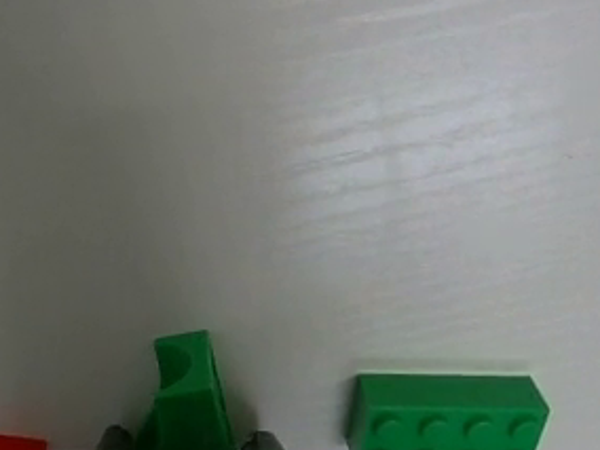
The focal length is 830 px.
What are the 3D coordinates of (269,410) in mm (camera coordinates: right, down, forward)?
(-5, 33, 146)

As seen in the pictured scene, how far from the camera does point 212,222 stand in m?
0.127

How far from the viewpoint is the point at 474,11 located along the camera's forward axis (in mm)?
119

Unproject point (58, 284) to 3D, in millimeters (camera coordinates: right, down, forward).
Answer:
(-38, 9, 128)

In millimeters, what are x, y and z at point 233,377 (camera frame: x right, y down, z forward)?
(-12, 26, 141)

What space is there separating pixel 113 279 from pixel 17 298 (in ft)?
0.051

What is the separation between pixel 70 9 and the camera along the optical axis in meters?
0.110

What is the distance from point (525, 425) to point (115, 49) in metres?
0.090

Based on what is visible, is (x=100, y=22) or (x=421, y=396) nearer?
(x=100, y=22)

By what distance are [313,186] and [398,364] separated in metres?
0.038

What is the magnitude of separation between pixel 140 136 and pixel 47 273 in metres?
0.027

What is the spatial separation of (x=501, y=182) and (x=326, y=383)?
45 mm

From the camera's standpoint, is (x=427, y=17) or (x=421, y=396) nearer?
(x=427, y=17)

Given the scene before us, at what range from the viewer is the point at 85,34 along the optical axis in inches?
4.39

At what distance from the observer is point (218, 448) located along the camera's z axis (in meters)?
0.134

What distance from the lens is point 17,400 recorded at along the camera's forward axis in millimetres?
137

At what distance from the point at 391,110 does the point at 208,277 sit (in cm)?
3.8

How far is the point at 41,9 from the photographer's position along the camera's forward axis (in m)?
0.109

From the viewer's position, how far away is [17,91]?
11.3cm

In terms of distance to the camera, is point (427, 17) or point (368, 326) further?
point (368, 326)

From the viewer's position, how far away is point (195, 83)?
4.61 inches
